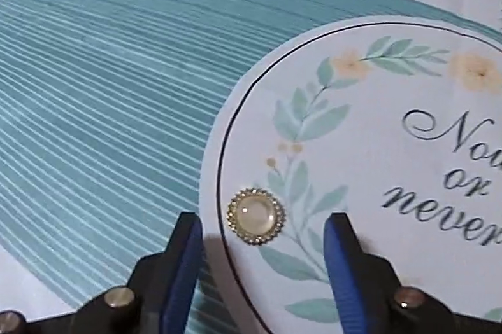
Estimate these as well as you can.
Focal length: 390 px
<question>What gripper opening do I need for the jewelry at x=255, y=215, in centimetres?</question>
<answer>About 2cm.</answer>
